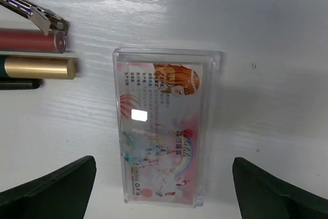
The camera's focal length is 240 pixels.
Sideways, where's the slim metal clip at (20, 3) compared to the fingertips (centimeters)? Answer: Just about 8.2 cm to the left.
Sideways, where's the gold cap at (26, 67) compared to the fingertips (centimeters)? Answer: Just about 8.5 cm to the left.
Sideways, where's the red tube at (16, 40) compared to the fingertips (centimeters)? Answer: Just about 8.7 cm to the left.
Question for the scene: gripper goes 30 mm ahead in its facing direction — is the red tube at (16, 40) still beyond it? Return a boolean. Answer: True
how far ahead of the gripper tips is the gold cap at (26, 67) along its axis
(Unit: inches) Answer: The gold cap at (26, 67) is 1.7 in ahead.
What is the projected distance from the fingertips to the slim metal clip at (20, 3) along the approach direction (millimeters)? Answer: 62 mm.
